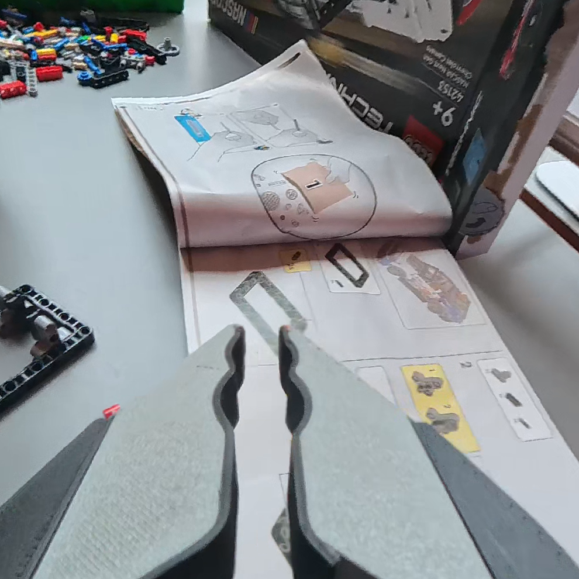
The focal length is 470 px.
Q1. The surface at (414, 3) nearer to the lens than the open instruction booklet at (371, 343)?
A1. No

Q2. The surface at (72, 495) nearer to the lens than the surface at (18, 57)?
A2. Yes

Q3. The surface at (220, 257) nearer to the lens than the surface at (410, 144)?
A3. Yes

Q4. The surface at (116, 312) nearer to the lens than the surface at (561, 576)?
A4. No

Q5. Let me check the distance from the open instruction booklet at (371, 343) to the surface at (18, 57).
A5. roughly 42.9 centimetres

